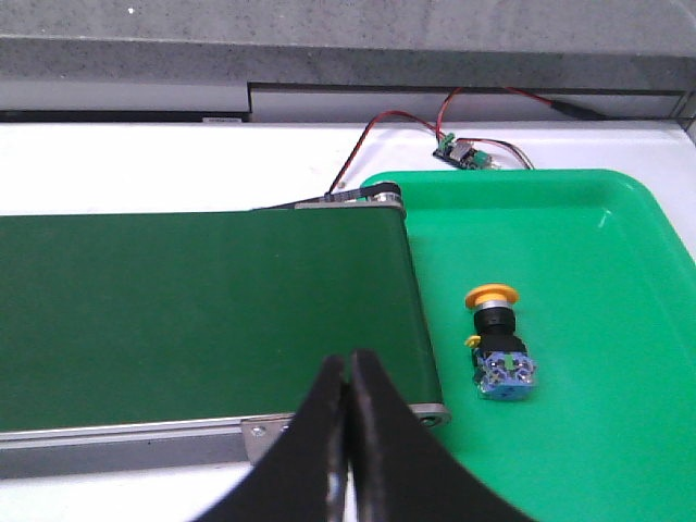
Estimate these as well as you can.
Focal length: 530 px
How big is the sideways gap from the hand to the green tray at x=598, y=448, and which way (inches)? Approximately 6.3 inches to the right.
depth from camera for the green tray at x=598, y=448
Answer in inches. Somewhere near 13.7 inches.
In this wrist-cam shot, should you move up or down to point straight at the green tray at x=598, y=448? Head down to aim at the green tray at x=598, y=448.
